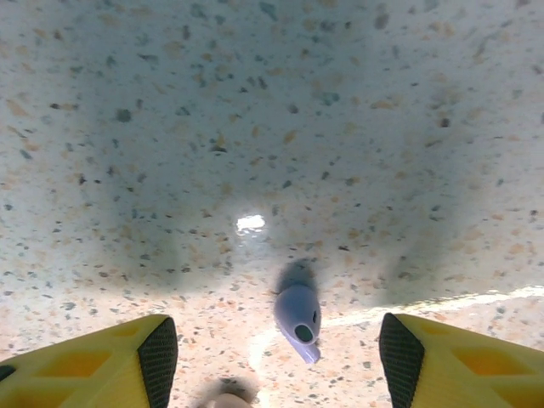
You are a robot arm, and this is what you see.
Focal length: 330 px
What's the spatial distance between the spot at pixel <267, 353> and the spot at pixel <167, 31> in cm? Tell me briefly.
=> About 10 cm, straight-line.
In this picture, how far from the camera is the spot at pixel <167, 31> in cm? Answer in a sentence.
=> It's about 7 cm away.
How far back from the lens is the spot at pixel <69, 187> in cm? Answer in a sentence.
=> The depth is 9 cm.
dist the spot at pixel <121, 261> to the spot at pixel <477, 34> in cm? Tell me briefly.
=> approx 11 cm
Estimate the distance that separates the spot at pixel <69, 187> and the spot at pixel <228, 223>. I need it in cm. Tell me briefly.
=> 4 cm or so.
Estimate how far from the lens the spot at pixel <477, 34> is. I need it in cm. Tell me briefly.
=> Roughly 7 cm.
